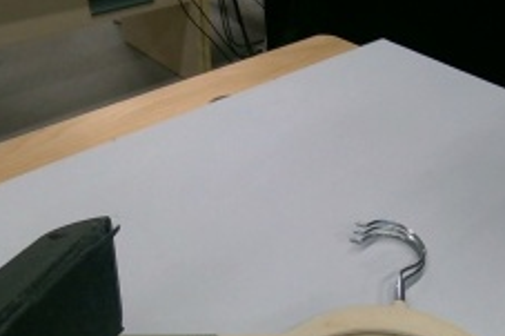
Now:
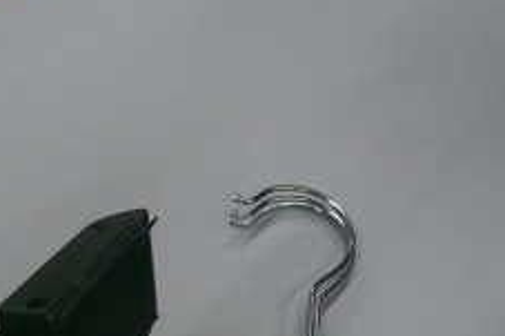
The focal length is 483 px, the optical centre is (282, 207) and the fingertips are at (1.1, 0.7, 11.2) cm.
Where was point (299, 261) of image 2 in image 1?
[391, 263]
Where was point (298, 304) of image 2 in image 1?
[391, 283]
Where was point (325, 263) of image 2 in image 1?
[407, 264]
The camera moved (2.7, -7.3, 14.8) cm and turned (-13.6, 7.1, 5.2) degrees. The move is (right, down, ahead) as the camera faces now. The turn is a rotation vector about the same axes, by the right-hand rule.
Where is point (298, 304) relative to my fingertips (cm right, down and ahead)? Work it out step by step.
Same point in image 1: (391, 283)
Lens distortion: small
With the camera's turn undone = (391, 283) rotated by (13.6, -7.1, -5.2) degrees = (330, 160)
Disparity in y = 160 - 304 = -144 px
Pixels from centre = 160 - 207 = -47 px
Depth = (focal length × move down - pixels from centre × move ahead) / disparity = (483 × (-7.3) - (-47) × 14.8) / (-144) = (-3525.9 - (-695.6)) / (-144) = -2830.3 / (-144) = 19.7 cm
Right of the camera = (x - centre x) × depth / focal length = (298 - 282) × 19.7 / 483 = 0.7 cm
Down from the camera = (y - centre y) × depth / focal length = (304 - 207) × 19.7 / 483 = 4.0 cm
Offset = (right, down, depth) - fingertips = (0.7, 4.0, 19.7) - (1.1, 0.7, 11.2) = (-0.4, 3.3, 8.5) cm
Would the fingertips close on that exact spot? no
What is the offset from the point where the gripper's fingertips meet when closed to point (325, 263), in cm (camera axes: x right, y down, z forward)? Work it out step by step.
Same point in image 1: (407, 264)
Lens distortion: small
With the camera's turn undone = (407, 264) rotated by (13.6, -7.1, -5.2) degrees = (344, 140)
Disparity in y = 140 - 263 = -123 px
Pixels from centre = 140 - 207 = -67 px
Depth = (focal length × move down - pixels from centre × move ahead) / disparity = (483 × (-7.3) - (-67) × 14.8) / (-123) = (-3525.9 - (-991.6)) / (-123) = -2534.3 / (-123) = 20.6 cm
Right of the camera = (x - centre x) × depth / focal length = (325 - 282) × 20.6 / 483 = 1.8 cm
Down from the camera = (y - centre y) × depth / focal length = (263 - 207) × 20.6 / 483 = 2.4 cm
Offset = (right, down, depth) - fingertips = (1.8, 2.4, 20.6) - (1.1, 0.7, 11.2) = (0.7, 1.7, 9.4) cm
Would the fingertips close on that exact spot? no
